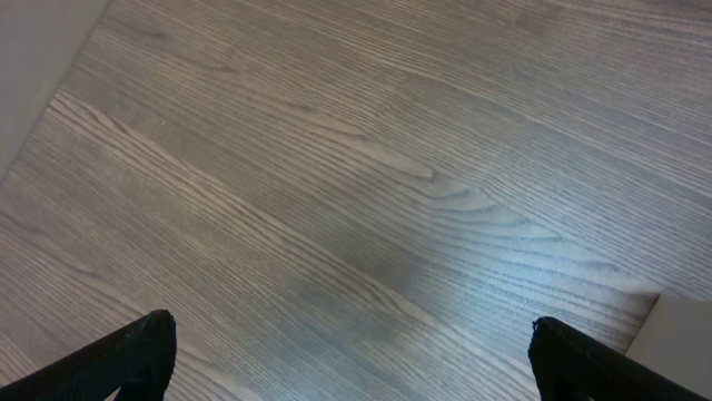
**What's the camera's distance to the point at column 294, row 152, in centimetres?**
About 39.4 cm.

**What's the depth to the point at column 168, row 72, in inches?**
About 17.2 in.

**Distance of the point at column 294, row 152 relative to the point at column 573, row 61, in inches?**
About 11.7 in.

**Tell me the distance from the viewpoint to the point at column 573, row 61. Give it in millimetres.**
About 354 mm.

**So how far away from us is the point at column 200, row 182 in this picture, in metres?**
About 0.408 m.

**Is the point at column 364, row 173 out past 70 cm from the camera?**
No.

